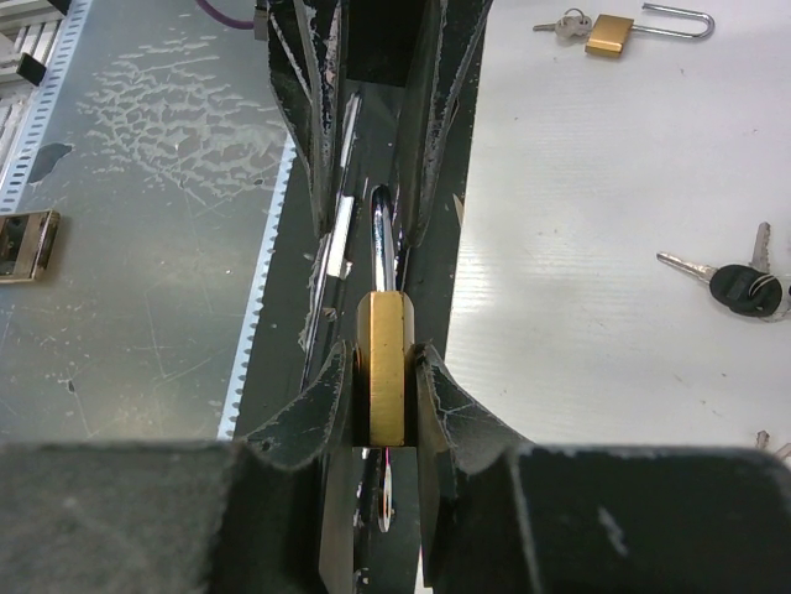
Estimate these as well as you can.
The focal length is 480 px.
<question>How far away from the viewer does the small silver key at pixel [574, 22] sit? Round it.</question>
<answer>37 cm</answer>
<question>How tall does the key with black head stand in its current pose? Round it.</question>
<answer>2 cm</answer>
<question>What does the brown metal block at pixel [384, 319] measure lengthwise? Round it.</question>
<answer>4 cm</answer>
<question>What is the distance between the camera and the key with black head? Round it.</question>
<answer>28 cm</answer>
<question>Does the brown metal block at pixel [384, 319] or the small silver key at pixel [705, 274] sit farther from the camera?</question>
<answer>The small silver key</answer>
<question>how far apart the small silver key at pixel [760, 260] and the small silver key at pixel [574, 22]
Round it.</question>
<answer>22 cm</answer>
